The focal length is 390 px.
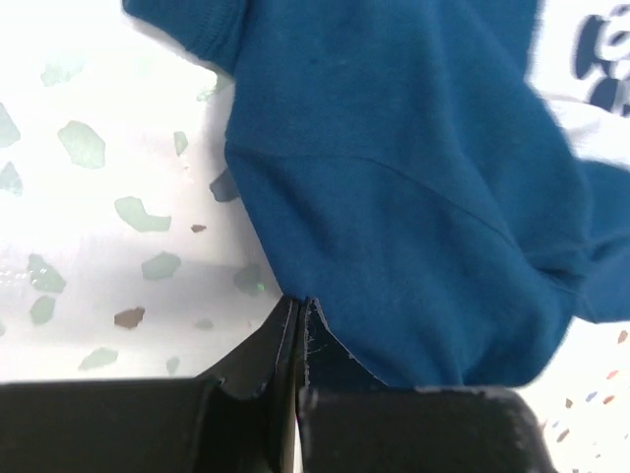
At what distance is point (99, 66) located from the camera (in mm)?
117

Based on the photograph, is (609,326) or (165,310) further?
(609,326)

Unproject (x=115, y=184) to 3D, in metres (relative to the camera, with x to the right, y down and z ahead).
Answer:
(-0.070, -0.019, 0.129)

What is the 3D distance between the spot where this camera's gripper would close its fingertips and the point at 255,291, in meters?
0.03

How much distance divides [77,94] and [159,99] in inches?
0.93

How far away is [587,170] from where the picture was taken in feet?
0.65

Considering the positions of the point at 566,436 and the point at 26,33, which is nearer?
the point at 26,33

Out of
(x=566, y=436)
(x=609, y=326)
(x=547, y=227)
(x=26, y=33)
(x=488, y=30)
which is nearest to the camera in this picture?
(x=26, y=33)

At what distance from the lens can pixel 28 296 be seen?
5.09 inches

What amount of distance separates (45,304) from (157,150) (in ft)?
0.22

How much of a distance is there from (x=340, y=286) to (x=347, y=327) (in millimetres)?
22

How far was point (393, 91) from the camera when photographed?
0.468ft

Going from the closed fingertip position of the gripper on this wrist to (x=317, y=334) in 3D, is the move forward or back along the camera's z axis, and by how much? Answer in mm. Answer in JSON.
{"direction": "back", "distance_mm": 46}

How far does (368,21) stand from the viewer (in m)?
0.13

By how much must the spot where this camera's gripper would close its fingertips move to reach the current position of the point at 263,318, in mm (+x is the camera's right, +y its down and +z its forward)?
(-17, 10, 21)

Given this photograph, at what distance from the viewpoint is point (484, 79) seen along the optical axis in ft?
0.51

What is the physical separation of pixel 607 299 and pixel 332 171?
22.8 centimetres

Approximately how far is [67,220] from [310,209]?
0.08 meters

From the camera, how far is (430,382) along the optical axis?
200 mm

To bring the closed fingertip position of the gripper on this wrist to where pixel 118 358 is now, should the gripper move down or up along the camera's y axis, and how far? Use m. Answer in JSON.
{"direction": "down", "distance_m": 0.022}

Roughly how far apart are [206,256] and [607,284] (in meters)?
0.25

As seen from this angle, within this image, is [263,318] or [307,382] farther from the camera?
[263,318]

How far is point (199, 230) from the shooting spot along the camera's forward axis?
14.5 centimetres

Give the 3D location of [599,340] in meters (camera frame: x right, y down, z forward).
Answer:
(0.218, 0.079, 0.297)

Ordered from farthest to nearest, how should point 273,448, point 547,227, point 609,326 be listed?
point 609,326
point 547,227
point 273,448

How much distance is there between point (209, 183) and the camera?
0.462 feet

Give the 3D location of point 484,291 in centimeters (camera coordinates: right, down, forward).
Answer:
(8.1, 2.5, 18.8)
